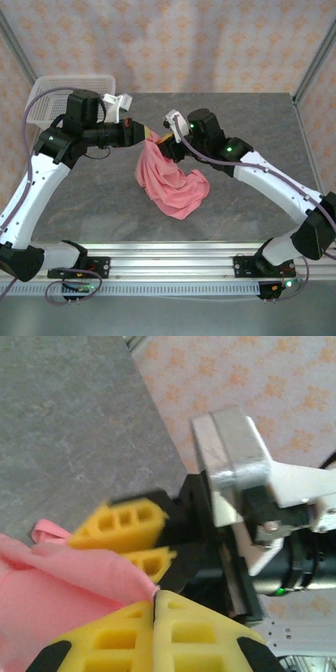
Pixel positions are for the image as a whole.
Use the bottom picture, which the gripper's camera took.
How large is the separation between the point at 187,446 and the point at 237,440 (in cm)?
74.5

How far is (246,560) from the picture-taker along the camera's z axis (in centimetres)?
15.9

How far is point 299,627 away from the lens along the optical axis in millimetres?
453

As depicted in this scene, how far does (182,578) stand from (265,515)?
2.16 inches

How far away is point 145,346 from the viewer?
816 mm

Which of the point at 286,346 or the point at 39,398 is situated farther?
the point at 286,346

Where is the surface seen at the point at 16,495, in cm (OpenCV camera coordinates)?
(-23.8, -1.3, 41.6)

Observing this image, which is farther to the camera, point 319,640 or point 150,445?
point 150,445

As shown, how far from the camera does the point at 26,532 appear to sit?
409mm

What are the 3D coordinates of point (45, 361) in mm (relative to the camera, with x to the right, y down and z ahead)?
(-251, -292, 544)

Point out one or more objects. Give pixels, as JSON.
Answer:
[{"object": "cloth", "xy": [35, 588]}]

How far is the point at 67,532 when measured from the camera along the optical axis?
1.481 ft

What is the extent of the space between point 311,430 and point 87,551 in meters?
0.660

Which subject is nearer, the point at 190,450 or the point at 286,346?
the point at 286,346

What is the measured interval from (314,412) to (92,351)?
21.37 inches

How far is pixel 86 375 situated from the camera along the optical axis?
24.43 inches

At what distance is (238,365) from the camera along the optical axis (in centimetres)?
69.6

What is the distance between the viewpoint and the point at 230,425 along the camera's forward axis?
0.116 m
